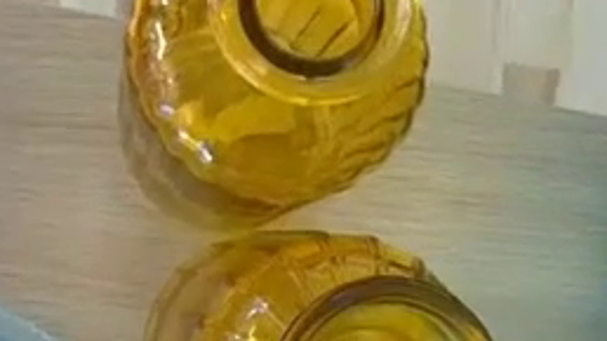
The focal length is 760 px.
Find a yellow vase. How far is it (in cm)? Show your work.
Position in the image: (276, 31)
Edges: (128, 58), (427, 58)
Size in pixels = 427 - 128 = 299 px
True size ≈ 5.2 cm
Depth = focal length · true size / size in pixels = 760 · 5.2 / 299 = 13.2 cm
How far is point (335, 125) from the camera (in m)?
0.127
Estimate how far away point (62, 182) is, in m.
0.213
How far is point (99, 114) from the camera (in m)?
0.216
